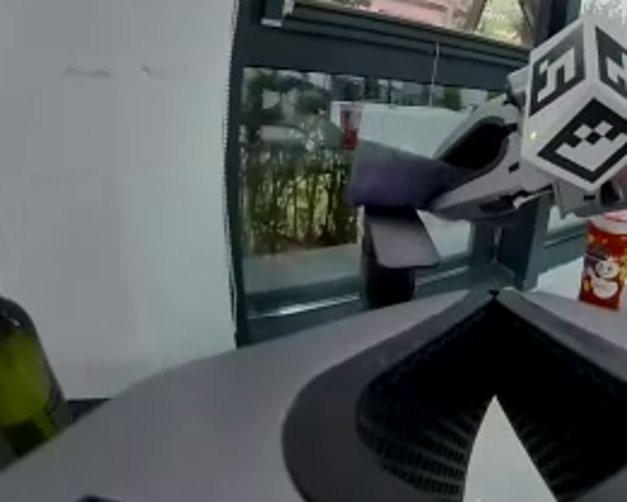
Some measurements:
please estimate depth for the spot at column 594, row 206
(in metres) Return JSON.
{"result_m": 0.213}

Figure out whether the spot at column 297, row 22 or the spot at column 531, row 92 is nearer the camera. Return JSON.
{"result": "spot at column 531, row 92"}

Work out how far the faucet near column 396, row 266 is from the camera's viewpoint. (in metres) Return JSON.
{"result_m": 0.238}

From where the camera sits, does the spot at column 261, row 39 lie nearer than the spot at column 401, row 107? Return JSON.
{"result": true}

I need to know which of the spot at column 560, row 80 and the spot at column 314, row 295 is farther from the camera. Return JSON.
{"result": "spot at column 314, row 295"}

